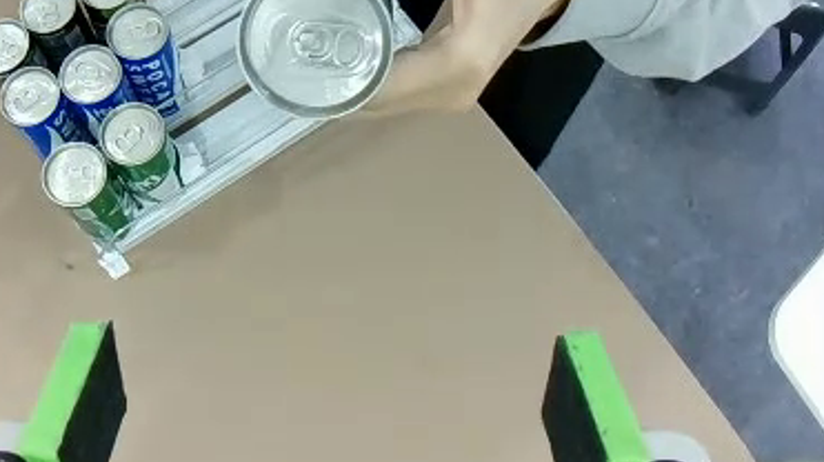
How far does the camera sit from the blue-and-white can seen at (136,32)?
Its depth is about 0.636 m.

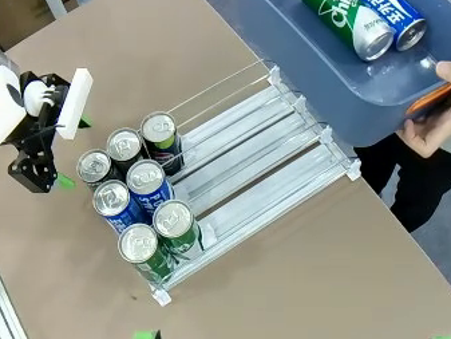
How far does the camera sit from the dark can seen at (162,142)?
Its depth is about 0.668 m.

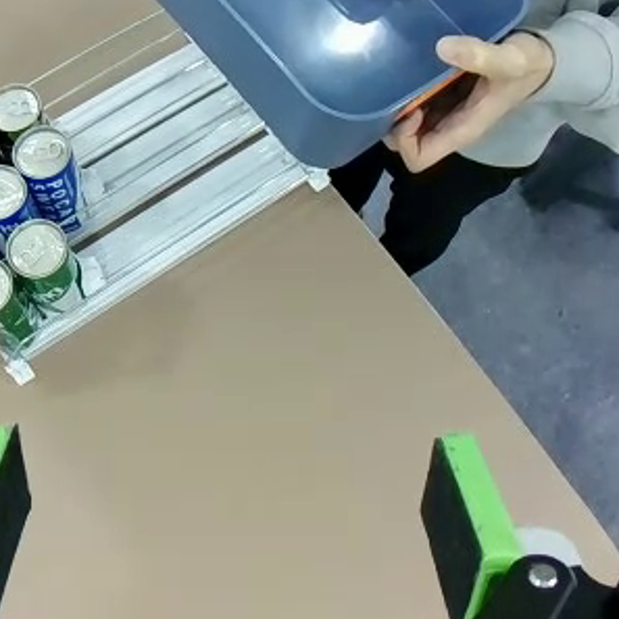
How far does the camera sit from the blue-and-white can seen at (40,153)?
Its depth is about 0.636 m.

